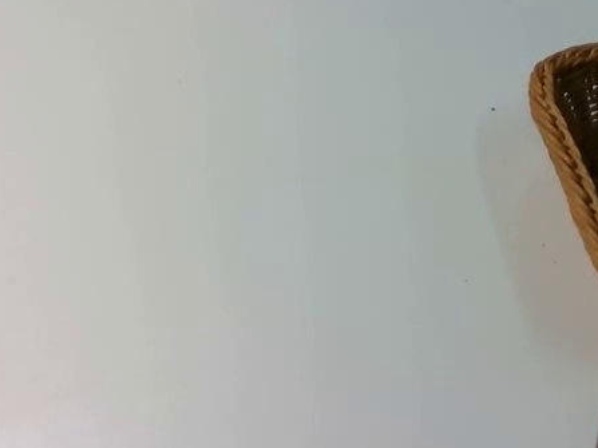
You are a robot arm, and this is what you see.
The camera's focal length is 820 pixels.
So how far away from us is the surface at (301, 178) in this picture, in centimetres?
55 centimetres

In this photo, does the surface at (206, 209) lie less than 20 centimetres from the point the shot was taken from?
no

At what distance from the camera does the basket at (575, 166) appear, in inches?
17 inches

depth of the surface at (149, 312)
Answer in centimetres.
50 centimetres

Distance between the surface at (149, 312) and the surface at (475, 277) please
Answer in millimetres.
195 millimetres

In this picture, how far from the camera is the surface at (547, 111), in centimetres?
47 centimetres

